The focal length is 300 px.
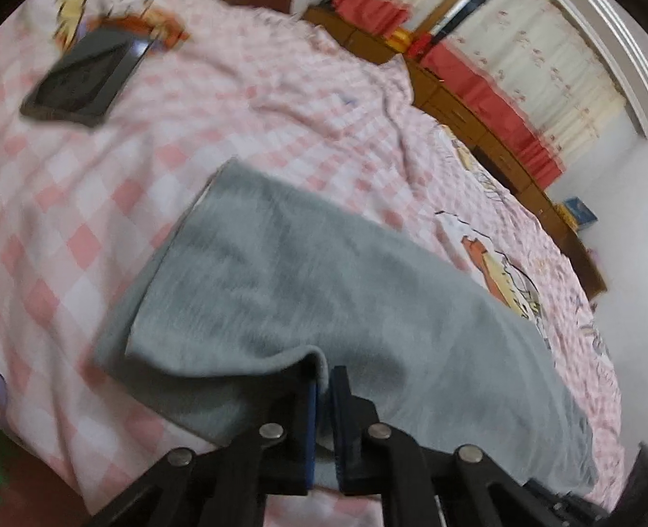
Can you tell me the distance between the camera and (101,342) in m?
0.089

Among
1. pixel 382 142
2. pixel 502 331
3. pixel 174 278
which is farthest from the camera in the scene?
pixel 382 142

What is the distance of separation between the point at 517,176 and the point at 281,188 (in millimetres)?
2622

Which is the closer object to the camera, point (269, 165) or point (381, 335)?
point (381, 335)

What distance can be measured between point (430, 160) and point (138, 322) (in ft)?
1.803

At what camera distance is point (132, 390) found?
9.3cm

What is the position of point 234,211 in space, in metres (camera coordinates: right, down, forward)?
(-0.045, -0.027, 0.143)

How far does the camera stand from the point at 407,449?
64mm

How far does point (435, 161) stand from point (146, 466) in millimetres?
618

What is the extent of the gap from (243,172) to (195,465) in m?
0.144

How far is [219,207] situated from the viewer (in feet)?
0.458

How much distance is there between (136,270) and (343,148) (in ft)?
1.034

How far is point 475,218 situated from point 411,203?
21.4cm

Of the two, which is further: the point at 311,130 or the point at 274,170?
the point at 311,130

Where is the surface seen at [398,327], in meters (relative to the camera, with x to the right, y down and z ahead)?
(0.041, 0.035, 0.156)

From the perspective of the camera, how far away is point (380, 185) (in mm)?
343

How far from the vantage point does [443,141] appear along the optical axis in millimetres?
737

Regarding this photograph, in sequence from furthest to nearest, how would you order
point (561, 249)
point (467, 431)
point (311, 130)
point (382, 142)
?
point (561, 249) → point (382, 142) → point (311, 130) → point (467, 431)

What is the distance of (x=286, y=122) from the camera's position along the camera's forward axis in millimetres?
301

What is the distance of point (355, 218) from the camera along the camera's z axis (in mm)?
184

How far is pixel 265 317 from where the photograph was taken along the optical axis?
12.9 centimetres

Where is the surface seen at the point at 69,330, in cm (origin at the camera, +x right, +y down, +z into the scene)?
(-10.7, 2.4, 8.6)
